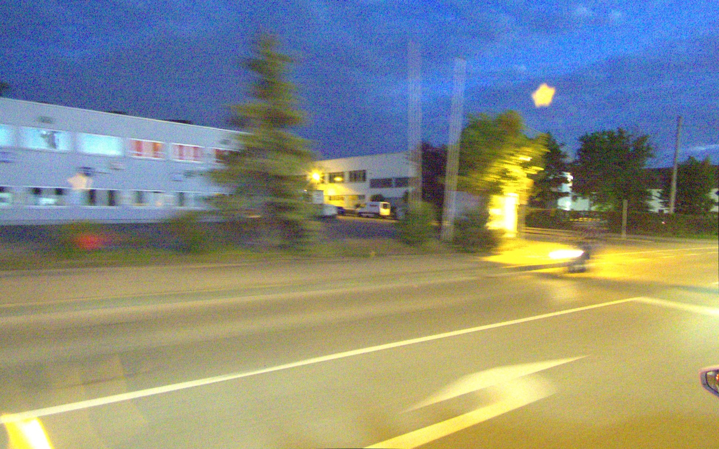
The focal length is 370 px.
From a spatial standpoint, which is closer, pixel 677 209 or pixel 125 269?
pixel 125 269

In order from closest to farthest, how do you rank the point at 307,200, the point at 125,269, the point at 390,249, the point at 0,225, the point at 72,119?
the point at 125,269, the point at 307,200, the point at 390,249, the point at 0,225, the point at 72,119

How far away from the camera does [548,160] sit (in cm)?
4220

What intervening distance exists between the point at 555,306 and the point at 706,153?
46.5 meters

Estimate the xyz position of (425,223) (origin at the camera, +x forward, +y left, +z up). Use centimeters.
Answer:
(1330, -230, 13)

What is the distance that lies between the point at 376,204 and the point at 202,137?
30511 millimetres

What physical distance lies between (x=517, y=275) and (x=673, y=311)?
426 centimetres

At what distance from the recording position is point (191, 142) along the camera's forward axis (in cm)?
2577

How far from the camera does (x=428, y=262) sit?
36.8ft

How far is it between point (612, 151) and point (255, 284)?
48.9 meters

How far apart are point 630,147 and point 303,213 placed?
4735cm

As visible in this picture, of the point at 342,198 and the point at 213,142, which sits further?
the point at 342,198

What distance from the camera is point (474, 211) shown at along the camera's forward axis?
47.7 feet

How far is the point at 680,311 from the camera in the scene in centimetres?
647

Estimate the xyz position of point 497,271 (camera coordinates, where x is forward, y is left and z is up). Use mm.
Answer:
(10993, -4040, -1258)

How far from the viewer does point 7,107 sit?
19.8 meters

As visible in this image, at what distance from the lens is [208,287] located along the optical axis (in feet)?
22.7

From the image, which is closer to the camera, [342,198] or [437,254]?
[437,254]

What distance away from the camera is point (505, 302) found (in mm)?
7061

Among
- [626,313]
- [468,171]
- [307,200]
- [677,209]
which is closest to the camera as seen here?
[626,313]

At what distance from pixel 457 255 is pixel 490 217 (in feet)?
8.12

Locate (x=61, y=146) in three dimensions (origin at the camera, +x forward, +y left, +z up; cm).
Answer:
(2308, 1883, 483)

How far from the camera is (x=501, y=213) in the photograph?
1752 centimetres
